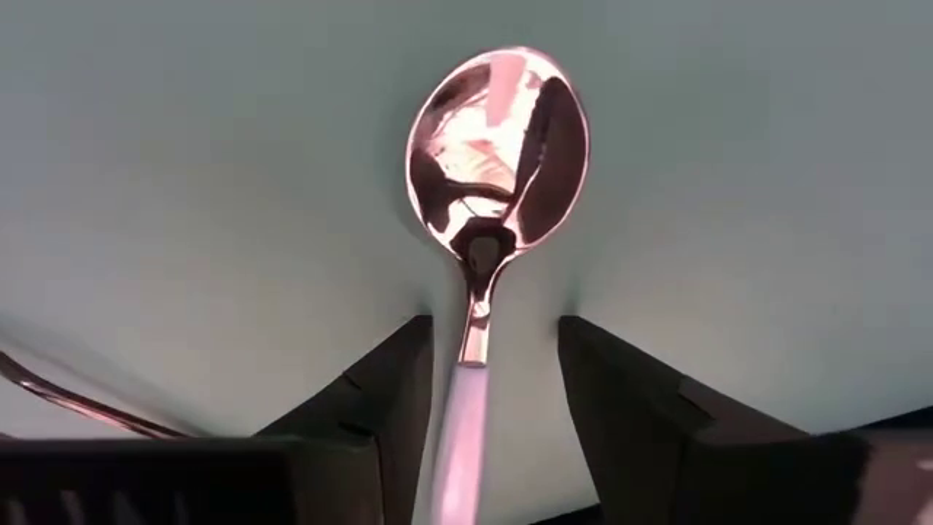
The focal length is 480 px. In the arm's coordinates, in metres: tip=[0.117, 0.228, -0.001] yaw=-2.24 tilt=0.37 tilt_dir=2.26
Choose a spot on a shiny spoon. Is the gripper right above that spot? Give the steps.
Shiny spoon: pixel (497, 152)
Spot straight below the gripper: (509, 328)
Gap right in the picture ≈ -0.006 m
Gap up in the picture ≈ 0.044 m
Picture right, in the arm's axes = (cos(yaw), sin(yaw)) = (cos(-2.24), sin(-2.24)) = (-0.620, -0.784)
Picture up, in the arm's axes = (-sin(yaw), cos(yaw)) = (0.784, -0.620)
Move = gap right × picture right + gap up × picture up = -0.006 × (-0.620, -0.784) + 0.044 × (0.784, -0.620) = (0.038, -0.023) m
New position = tip + move = (0.117, 0.228) + (0.038, -0.023) = (0.155, 0.205) m
Distance to move = √(0.038² + (-0.023)²) = 0.044 m
Lined up (within 0.02 m)? 0.044 ≥ 0.02, so no
